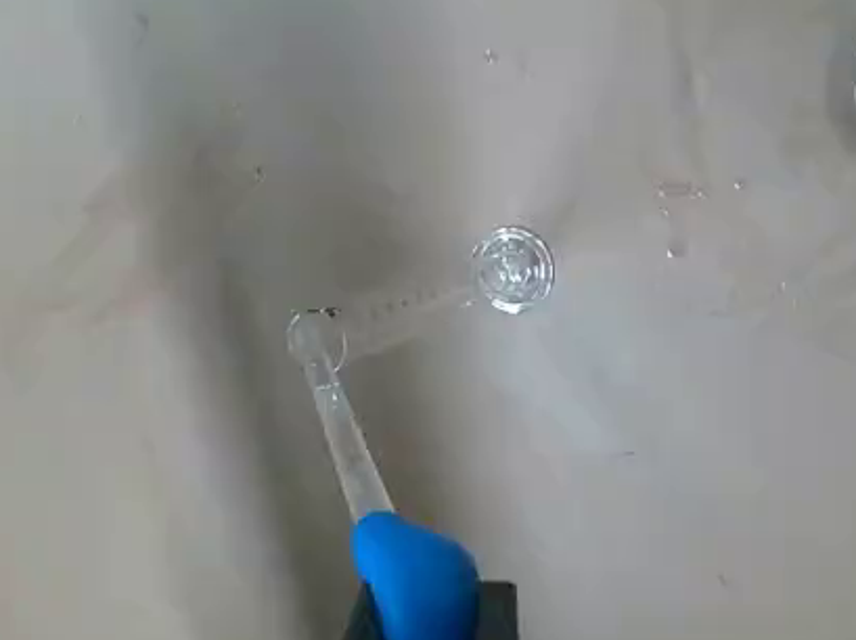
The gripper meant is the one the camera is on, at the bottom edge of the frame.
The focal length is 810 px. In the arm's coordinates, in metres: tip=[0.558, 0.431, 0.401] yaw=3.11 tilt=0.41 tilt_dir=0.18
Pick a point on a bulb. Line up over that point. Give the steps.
Bulb: pixel (417, 607)
Going straight down, the gripper lands at: (719, 304)
Error right in the picture ≈ 0.007 m (measured in the arm's xy plane; from this camera angle, the point appears left of the landing spot)
Error up in the picture ≈ 0.015 m (measured in the arm's xy plane; from this camera angle, the point appears below the landing spot)
Picture right, in the arm's axes = (cos(yaw), sin(yaw)) = (cos(3.11), sin(3.11)) = (-1.000, 0.032)
Picture up, in the arm's axes = (-sin(yaw), cos(yaw)) = (-0.032, -1.000)
Move = error right × picture right + error up × picture up = 0.007 × (-1.000, 0.032) + 0.015 × (-0.032, -1.000) = (-0.007, -0.015) m
New position = tip + move = (0.558, 0.431) + (-0.007, -0.015) = (0.551, 0.416) m
Length of the move = √((-0.007)² + (-0.015)²) = 0.017 m
Already lined up (within 0.02 m)? 0.017 < 0.02, so yes
